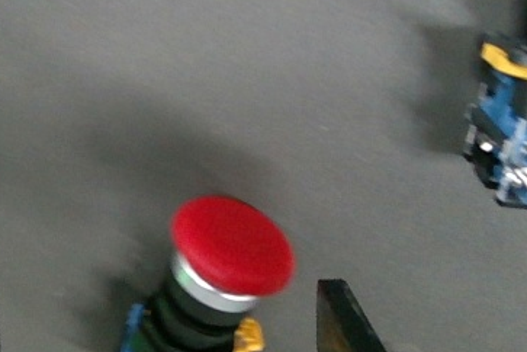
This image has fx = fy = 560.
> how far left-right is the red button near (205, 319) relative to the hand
Right: 1.4 cm
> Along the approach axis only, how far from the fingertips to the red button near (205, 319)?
0.7 cm
